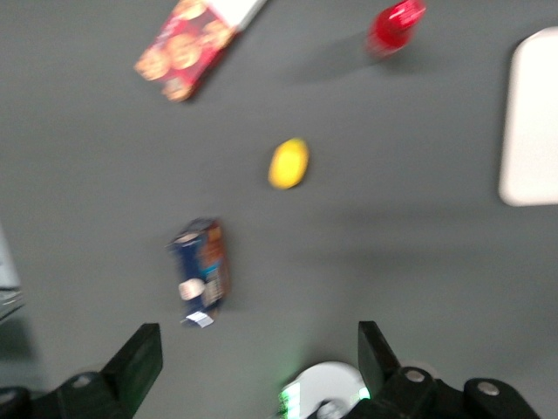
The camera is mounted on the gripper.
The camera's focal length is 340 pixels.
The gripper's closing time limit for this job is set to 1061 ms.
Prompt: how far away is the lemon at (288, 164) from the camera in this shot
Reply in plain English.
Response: The lemon at (288, 164) sits about 54.8 cm away.

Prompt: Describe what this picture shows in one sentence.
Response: A blurry view from above a grey surface shows a yellow lemon-like object, a dark blue and brown box, a red packet with round biscuit-like pictures, a red bottle-like item and some white objects, with black gripper parts at the bottom edge.

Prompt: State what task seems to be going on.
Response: A gripper seems to be positioned over scattered items, possibly to pick one up.

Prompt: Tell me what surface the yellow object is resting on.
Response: The yellow object is on a plain grey surface.

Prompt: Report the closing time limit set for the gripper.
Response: The gripper's closing time limit is 1061 ms.

